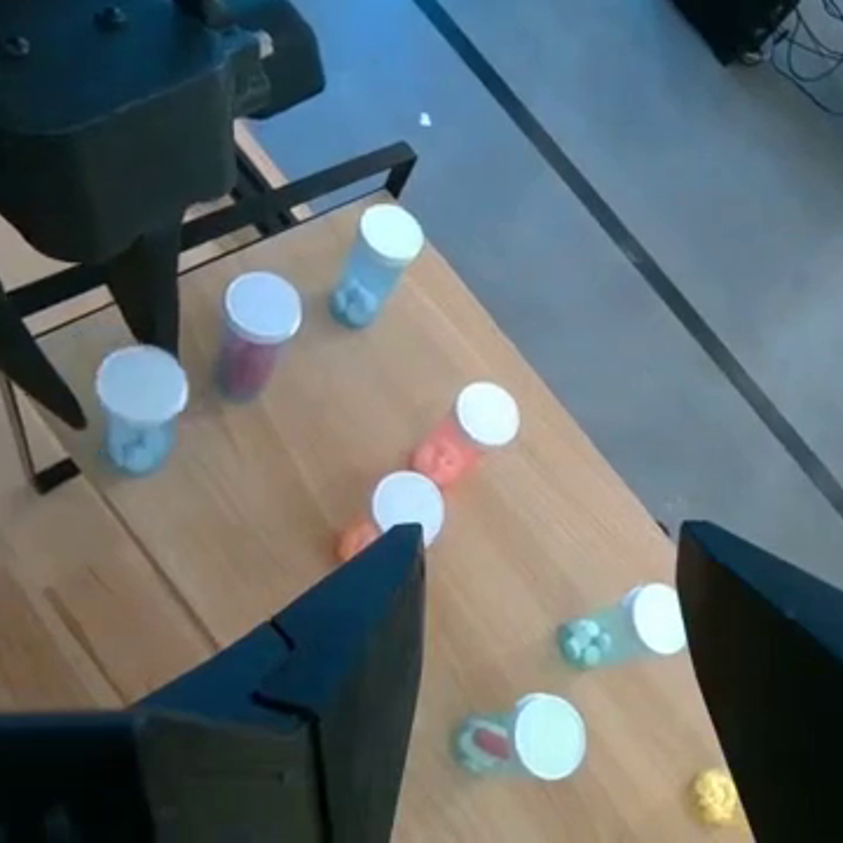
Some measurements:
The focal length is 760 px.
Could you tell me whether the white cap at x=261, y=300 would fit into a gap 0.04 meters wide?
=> yes
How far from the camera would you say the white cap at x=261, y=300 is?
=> 272 millimeters
